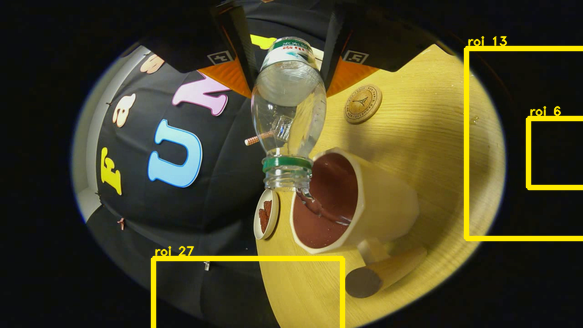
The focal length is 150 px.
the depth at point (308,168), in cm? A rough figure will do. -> 9
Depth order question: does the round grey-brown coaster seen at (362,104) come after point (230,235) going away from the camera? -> No.
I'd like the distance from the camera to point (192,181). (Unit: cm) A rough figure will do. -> 60
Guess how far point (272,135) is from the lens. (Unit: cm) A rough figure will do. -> 9
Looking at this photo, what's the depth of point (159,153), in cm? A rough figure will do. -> 52
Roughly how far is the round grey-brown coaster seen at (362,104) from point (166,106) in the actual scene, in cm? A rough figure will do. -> 78
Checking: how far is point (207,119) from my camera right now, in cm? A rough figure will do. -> 57
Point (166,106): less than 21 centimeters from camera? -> No.
